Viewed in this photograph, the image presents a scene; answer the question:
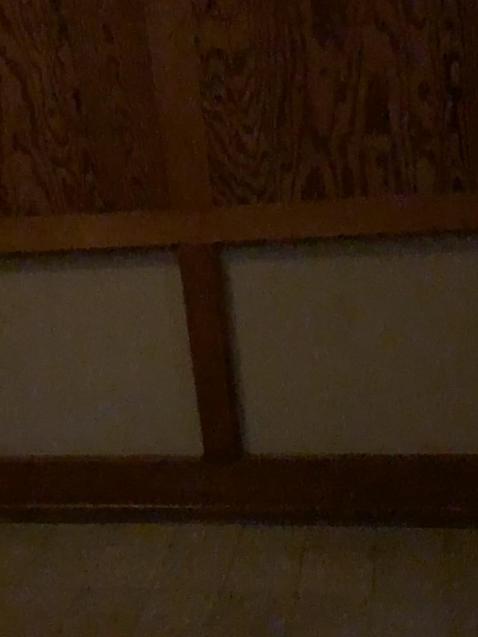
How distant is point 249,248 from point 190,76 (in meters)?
0.47

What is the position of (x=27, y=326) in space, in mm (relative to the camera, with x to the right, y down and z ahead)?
(-632, 24, 2495)

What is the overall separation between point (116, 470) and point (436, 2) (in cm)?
161

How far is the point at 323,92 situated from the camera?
2076 mm

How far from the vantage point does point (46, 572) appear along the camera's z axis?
7.84 feet

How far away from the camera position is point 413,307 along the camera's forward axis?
2254 millimetres

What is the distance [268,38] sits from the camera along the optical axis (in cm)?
205

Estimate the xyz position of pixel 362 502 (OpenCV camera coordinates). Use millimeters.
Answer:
(365, 542, 2436)

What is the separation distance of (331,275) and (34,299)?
0.88m

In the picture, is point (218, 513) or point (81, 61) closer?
point (81, 61)

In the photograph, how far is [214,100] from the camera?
7.00 feet

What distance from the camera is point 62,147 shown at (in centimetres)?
225

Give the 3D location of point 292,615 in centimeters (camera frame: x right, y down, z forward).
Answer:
(14, 76, 211)

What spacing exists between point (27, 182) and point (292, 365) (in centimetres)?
90

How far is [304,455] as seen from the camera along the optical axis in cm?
246

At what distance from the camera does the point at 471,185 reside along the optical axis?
2.09 m

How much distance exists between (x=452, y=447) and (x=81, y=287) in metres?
1.16

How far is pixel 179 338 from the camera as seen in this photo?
2.41m

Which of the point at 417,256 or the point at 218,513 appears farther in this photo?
the point at 218,513

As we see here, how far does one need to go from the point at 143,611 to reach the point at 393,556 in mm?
703
